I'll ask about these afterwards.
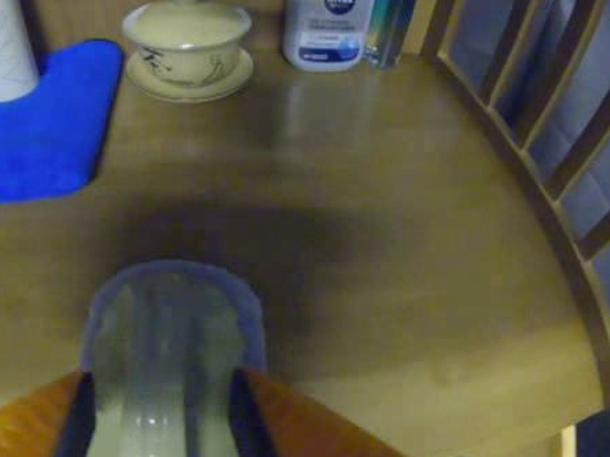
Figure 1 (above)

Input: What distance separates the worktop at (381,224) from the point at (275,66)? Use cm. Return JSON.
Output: {"answer_cm": 17.6}
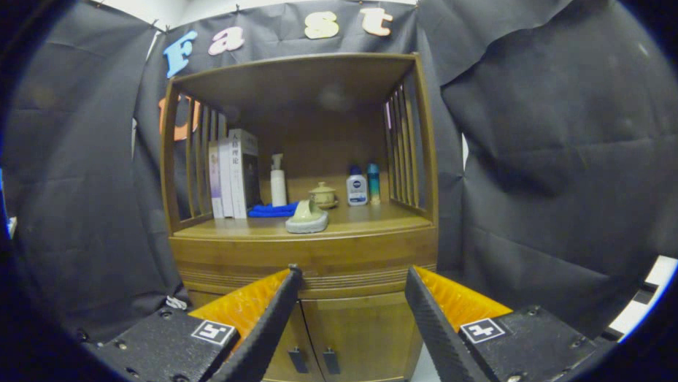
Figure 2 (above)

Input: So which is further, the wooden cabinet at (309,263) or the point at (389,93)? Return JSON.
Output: {"answer": "point at (389,93)"}
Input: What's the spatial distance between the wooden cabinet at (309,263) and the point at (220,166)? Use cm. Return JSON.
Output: {"answer_cm": 40.2}
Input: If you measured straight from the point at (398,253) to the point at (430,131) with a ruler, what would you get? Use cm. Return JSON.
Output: {"answer_cm": 26.5}
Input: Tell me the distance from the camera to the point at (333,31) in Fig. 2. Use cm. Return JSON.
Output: {"answer_cm": 108.6}
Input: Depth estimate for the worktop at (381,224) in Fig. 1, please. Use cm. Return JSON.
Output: {"answer_cm": 24.7}
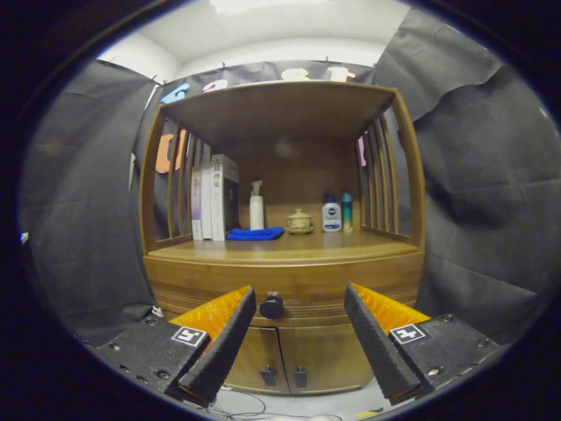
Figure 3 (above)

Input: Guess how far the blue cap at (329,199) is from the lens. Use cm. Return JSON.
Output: {"answer_cm": 60.0}
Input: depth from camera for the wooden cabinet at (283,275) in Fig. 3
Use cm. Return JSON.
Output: {"answer_cm": 28.1}
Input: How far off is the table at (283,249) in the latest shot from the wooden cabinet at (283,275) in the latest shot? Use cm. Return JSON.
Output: {"answer_cm": 10.0}
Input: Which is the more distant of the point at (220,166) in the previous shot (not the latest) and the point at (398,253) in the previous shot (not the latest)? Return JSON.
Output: {"answer": "point at (220,166) in the previous shot (not the latest)"}
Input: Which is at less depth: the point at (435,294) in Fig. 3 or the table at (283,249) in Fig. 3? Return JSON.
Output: {"answer": "table at (283,249) in Fig. 3"}
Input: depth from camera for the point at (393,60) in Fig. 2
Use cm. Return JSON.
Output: {"answer_cm": 41.7}
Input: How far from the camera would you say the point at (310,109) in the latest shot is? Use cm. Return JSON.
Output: {"answer_cm": 41.5}
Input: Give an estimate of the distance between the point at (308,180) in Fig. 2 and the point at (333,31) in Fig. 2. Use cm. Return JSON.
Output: {"answer_cm": 109.4}
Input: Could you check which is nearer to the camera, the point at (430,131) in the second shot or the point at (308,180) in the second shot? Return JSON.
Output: {"answer": "point at (430,131) in the second shot"}
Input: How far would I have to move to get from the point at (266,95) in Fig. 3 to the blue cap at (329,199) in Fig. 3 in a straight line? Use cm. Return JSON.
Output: {"answer_cm": 41.2}
